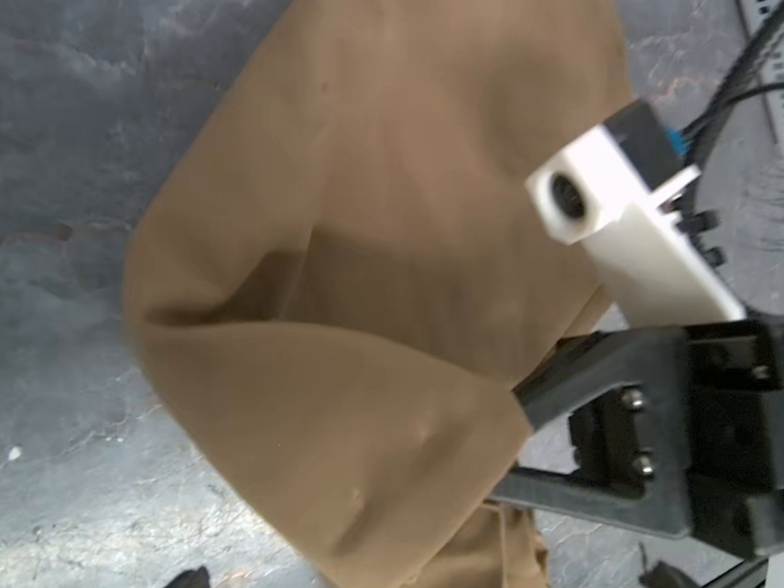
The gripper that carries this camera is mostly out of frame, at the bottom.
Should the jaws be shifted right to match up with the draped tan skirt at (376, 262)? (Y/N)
N
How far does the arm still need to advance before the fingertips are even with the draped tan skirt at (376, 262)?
I'd say 0.116 metres.
